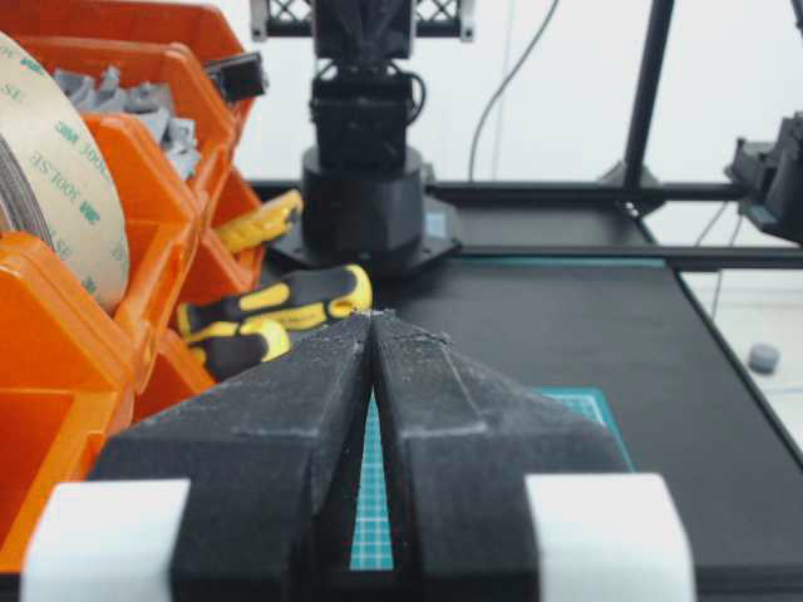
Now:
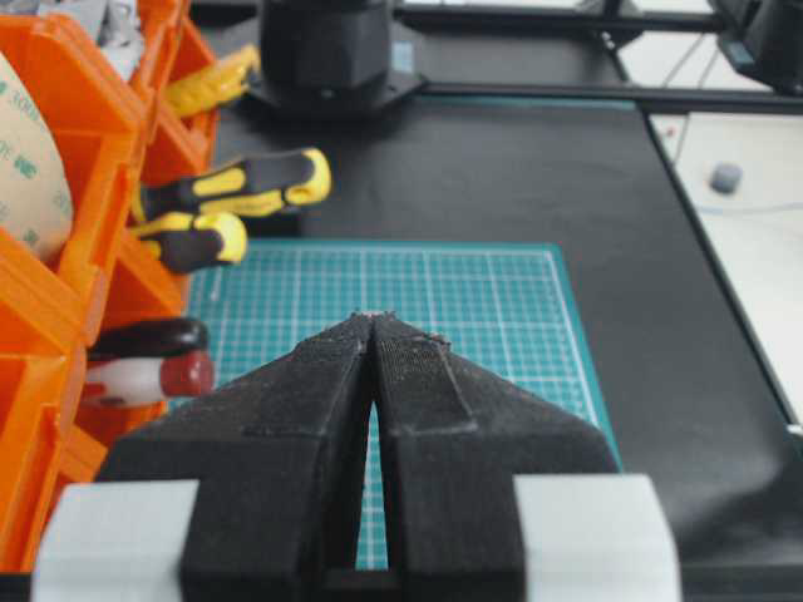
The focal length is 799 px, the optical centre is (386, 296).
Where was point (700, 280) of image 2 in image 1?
[751, 421]
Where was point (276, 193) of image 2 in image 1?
[319, 306]
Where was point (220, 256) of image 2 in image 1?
[264, 360]
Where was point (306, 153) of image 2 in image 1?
[348, 268]
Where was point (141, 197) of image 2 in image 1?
[188, 314]
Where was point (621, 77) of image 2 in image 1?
[649, 240]
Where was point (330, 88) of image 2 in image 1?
[368, 251]
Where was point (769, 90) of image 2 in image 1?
[796, 247]
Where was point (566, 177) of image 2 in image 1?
[602, 327]
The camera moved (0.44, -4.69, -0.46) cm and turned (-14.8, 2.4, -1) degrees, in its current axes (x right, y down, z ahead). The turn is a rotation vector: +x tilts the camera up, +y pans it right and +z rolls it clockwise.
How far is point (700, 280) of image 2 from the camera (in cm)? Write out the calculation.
In image 1: (751, 421)
Lens distortion: small
Corrected for the turn = (751, 421) rotated by (14.8, -2.4, 1) degrees = (708, 219)
Parallax in y = 219 - 280 = -61 px
Pixels from centre = 219 - 296 = -77 px
Depth = (focal length * move down - pixels from centre * move ahead) / parallax = (799 * (-4.69) - (-77) * (-0.46)) / (-61) = (-3747.31 - 35.42) / (-61) = -3782.73 / (-61) = 62.0 cm
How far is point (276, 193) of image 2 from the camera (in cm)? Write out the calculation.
In image 1: (319, 306)
Lens distortion: small
Corrected for the turn = (319, 306) rotated by (14.8, -2.4, 1) degrees = (284, 94)
Parallax in y = 94 - 193 = -99 px
Pixels from centre = 94 - 296 = -202 px
Depth = (focal length * move down - pixels from centre * move ahead) / parallax = (799 * (-4.69) - (-202) * (-0.46)) / (-99) = (-3747.31 - 92.92) / (-99) = -3840.23 / (-99) = 38.8 cm
